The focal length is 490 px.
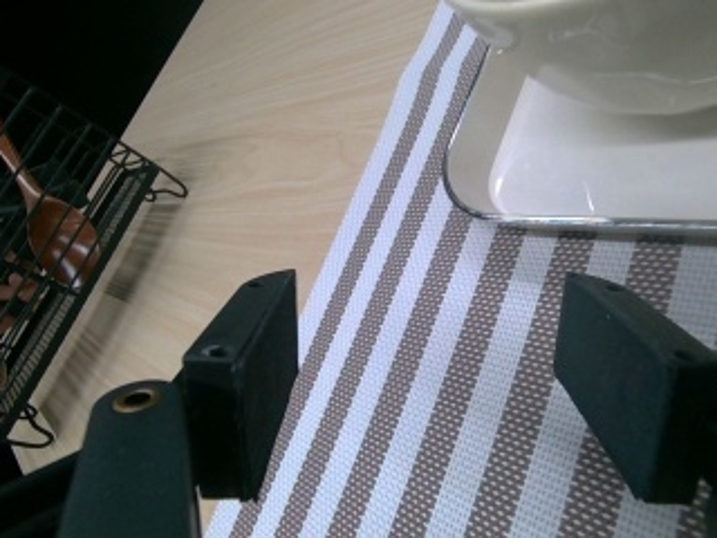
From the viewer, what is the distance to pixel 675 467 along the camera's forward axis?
2.63 inches

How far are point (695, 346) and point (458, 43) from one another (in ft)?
0.654

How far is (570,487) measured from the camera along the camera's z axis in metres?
0.115

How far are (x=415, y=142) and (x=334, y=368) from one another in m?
0.104

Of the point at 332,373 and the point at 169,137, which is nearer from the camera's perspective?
the point at 332,373

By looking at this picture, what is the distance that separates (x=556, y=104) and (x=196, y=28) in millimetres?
584

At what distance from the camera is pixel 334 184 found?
24.4 cm

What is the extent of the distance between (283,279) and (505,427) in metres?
0.077

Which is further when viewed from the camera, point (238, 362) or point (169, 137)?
point (169, 137)

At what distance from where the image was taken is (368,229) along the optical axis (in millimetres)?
210

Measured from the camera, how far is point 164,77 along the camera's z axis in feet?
1.999

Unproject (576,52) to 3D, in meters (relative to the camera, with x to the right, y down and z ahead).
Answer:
(0.046, -0.046, 0.100)

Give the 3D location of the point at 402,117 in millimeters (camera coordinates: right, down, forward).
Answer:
(21, -72, 231)

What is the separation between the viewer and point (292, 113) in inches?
12.41

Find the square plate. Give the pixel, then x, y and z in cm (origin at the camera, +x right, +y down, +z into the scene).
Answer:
(532,144), at (6.1, -4.4, 16.7)

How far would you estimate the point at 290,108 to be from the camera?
0.319 meters

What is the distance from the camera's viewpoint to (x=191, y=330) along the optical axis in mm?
274
